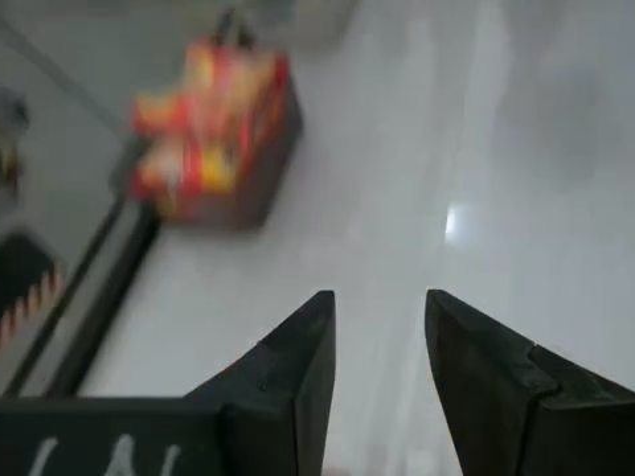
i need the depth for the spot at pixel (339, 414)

Around 0.308m.

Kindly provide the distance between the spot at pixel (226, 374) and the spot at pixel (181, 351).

Around 0.335m.

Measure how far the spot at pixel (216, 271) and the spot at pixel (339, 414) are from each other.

Around 0.177m.

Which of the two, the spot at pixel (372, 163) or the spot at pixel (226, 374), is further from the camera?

The spot at pixel (372, 163).

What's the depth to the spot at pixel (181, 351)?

Around 0.375m.

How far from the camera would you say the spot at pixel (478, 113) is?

Around 0.409m.

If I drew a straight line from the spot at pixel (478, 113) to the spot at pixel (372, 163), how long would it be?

Around 0.114m.

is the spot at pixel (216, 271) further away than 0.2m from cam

Yes.

